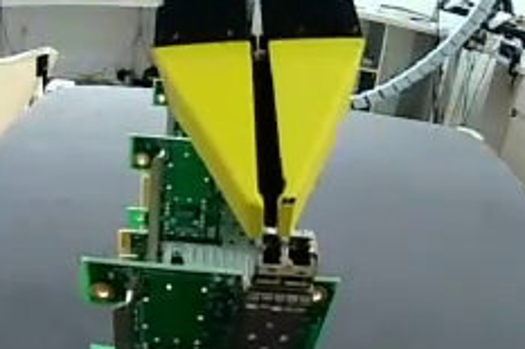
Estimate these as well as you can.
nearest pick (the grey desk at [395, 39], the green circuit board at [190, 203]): The green circuit board
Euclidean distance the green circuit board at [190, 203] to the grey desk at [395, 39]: 281.9 centimetres
